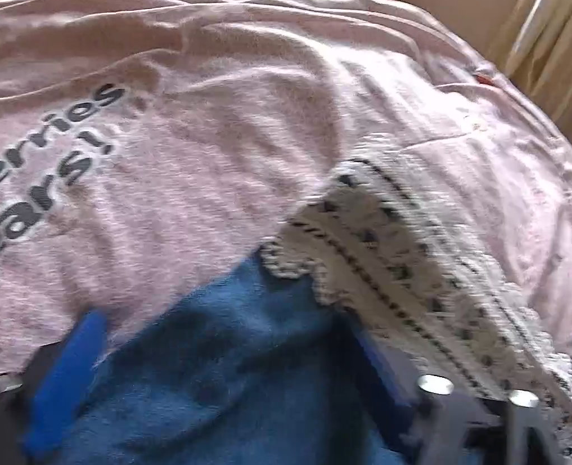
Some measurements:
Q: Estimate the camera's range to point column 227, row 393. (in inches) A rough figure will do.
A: That's 4 inches.
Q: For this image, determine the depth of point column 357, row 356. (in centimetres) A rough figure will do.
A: It's about 10 centimetres away.
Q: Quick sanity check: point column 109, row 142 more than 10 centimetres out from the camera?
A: yep
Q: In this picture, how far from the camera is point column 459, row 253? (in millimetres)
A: Close to 121 millimetres.
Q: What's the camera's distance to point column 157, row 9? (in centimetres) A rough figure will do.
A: It's 18 centimetres away.
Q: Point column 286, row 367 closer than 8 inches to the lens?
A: yep
